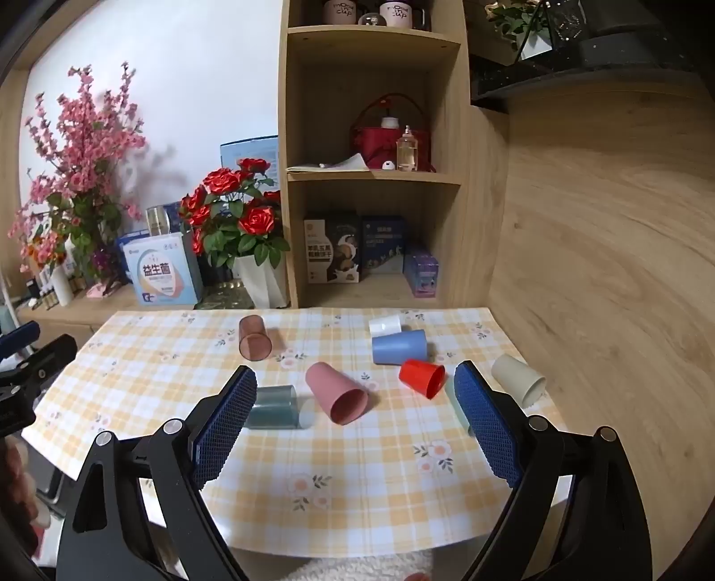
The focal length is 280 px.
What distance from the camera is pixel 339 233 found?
854 millimetres

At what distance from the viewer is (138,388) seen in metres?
0.439

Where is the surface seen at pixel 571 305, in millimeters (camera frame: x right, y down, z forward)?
(401, 15, 392)

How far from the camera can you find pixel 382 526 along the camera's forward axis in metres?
0.261

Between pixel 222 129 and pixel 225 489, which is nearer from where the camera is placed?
pixel 225 489

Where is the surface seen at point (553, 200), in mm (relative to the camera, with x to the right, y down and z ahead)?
(397, -190, 419)

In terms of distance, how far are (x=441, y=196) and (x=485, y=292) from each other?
304 mm

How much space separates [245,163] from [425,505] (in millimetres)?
769

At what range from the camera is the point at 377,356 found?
527mm

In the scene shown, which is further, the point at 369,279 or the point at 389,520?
the point at 369,279

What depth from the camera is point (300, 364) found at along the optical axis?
1.798 feet

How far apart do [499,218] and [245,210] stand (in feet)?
2.061

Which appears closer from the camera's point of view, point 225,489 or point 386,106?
point 225,489

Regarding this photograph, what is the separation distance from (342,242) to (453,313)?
1.325 ft

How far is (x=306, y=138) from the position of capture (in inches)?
31.78

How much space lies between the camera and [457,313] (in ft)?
2.364

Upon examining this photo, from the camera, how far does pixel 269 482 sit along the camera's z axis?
1.034 feet

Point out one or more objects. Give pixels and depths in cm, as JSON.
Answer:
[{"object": "pink cup", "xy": [338, 393], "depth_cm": 39.2}, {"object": "red cup", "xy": [422, 378], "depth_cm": 44.6}]
